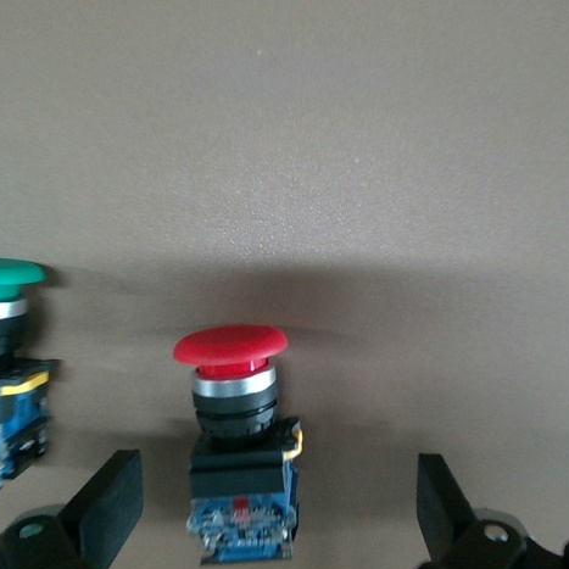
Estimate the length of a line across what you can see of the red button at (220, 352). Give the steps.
Physical size ≈ 3.6 cm
Edges: (174, 357), (285, 347)
Size in the image = √((285 - 174)² + (357 - 347)²) = 111 px
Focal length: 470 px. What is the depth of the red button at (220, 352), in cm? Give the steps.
Distance from the camera = focal length × physical size / size in the image = 470 × 3.6 / 111 = 15.2 cm
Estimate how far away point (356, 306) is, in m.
0.18
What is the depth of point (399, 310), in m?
0.18
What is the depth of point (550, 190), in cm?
17.8
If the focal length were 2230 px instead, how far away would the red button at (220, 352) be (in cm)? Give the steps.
Distance from the camera = focal length × physical size / size in the image = 2230 × 3.6 / 111 = 72.3 cm
